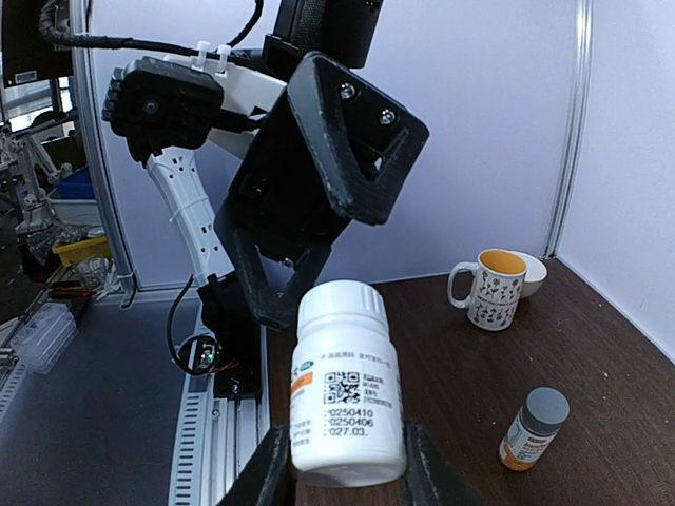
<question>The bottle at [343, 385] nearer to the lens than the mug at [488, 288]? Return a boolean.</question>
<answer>True</answer>
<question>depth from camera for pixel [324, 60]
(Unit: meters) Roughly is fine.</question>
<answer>Approx. 0.13 meters.</answer>
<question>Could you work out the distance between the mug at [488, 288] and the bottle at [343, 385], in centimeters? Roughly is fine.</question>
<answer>Approx. 51 centimeters.</answer>
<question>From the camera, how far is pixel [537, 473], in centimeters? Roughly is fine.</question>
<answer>Approx. 33 centimeters.</answer>
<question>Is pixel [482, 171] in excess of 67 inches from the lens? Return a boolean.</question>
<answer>False</answer>
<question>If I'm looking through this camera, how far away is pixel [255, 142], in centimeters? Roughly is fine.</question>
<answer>Approx. 17 centimeters.</answer>
